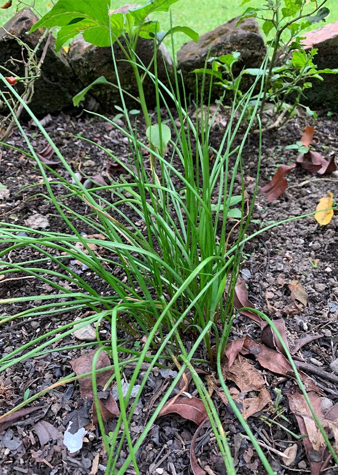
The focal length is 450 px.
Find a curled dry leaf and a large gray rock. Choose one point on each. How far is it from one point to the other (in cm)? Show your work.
Curled dry leaf: at (245, 385), depth ≈ 54.4 cm
Large gray rock: at (104, 67), depth ≈ 105.4 cm
Offset in the image plane ≈ 62.2 cm
Depth offset = 105.4 − 54.4 = 51.0 cm
Distance = √(offset in the image plane² + depth offset²) = √(62.2² + 51.0²) = 80.4 cm
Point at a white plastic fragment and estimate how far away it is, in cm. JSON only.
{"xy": [74, 438], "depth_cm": 50.6}
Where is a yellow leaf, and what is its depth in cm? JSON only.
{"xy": [324, 214], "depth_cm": 74.9}
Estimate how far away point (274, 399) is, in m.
0.534
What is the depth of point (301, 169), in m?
0.911
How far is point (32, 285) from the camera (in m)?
0.675
